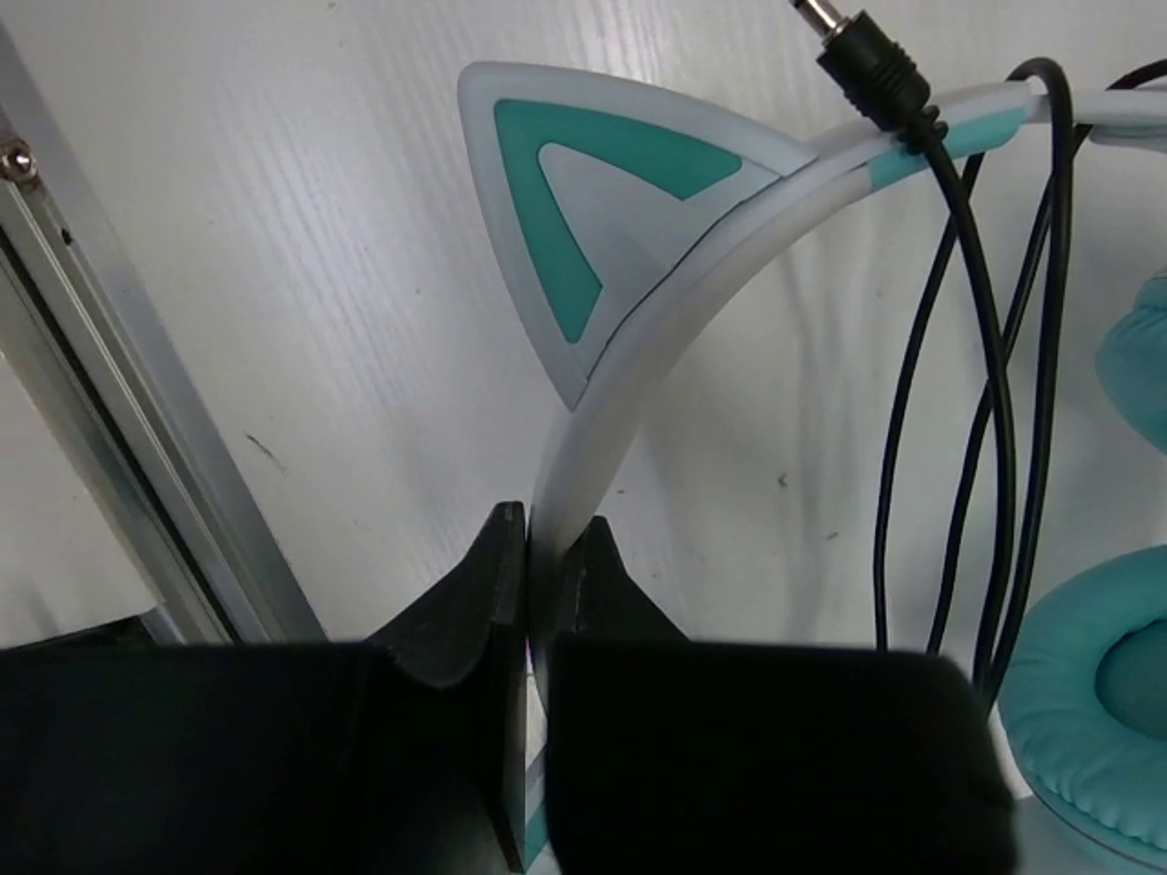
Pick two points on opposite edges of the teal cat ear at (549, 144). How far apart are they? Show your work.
True size ≈ 4.0 cm
Opposite edges: (470, 68), (675, 265)
Size in the image = sqrt((675 - 470)^2 + (265 - 68)^2) = 284 px
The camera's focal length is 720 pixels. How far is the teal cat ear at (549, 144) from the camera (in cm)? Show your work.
Distance = focal length * true size / size in the image = 720 * 4.0 / 284 = 10.1 cm
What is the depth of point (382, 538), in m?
0.227
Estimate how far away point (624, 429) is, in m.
0.117
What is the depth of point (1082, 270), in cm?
19.3
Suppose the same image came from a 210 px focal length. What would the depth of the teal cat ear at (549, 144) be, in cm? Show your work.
Distance = focal length * true size / size in the image = 210 * 4.0 / 284 = 3.0 cm
